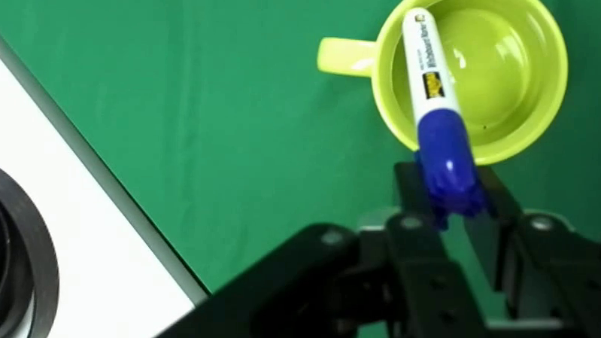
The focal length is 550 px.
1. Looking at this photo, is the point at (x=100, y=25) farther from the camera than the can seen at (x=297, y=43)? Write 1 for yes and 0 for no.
Not in this picture
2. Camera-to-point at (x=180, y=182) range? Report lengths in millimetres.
399
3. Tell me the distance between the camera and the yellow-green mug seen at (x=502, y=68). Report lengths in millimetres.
316
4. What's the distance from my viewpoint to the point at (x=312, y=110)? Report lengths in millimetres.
362
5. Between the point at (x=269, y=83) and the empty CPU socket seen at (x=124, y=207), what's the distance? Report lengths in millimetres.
Not in frame
